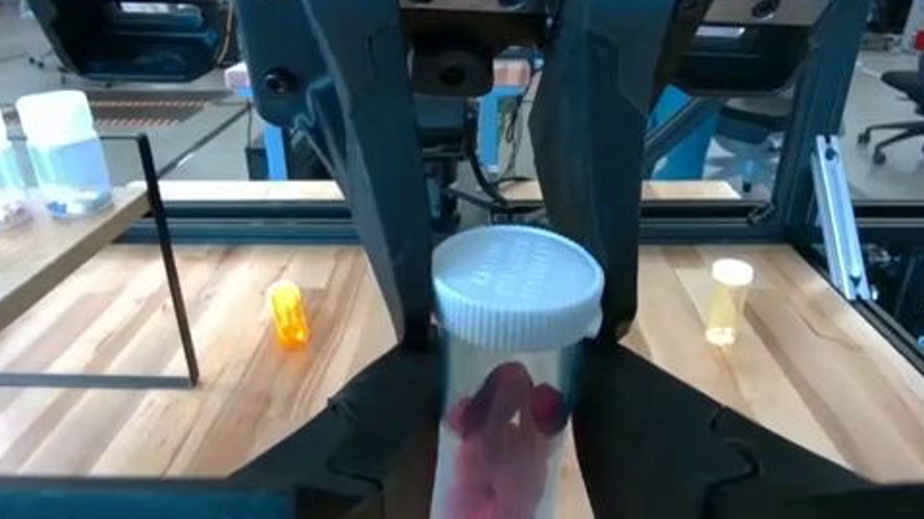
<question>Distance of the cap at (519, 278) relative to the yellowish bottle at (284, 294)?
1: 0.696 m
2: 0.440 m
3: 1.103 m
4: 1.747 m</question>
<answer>2</answer>
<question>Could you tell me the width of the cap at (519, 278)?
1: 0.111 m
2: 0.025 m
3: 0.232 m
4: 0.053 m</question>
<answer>2</answer>
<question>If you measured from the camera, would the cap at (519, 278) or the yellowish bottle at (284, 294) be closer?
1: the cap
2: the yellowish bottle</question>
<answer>1</answer>
